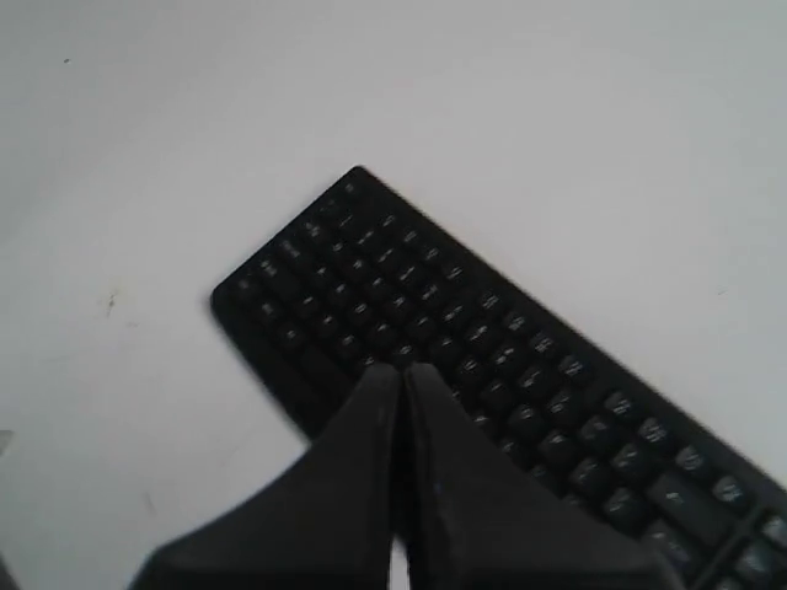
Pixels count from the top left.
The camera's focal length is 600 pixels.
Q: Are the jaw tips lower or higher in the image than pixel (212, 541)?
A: The jaw tips are higher in the image.
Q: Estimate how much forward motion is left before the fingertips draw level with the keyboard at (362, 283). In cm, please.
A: The keyboard: 24.0 cm.
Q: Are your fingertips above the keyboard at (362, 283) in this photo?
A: No.
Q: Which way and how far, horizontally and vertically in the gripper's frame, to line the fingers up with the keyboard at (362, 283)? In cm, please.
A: Shift 1.7 cm to the left and 6.2 cm down.
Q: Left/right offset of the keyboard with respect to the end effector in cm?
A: It's 1.7 cm to the left.
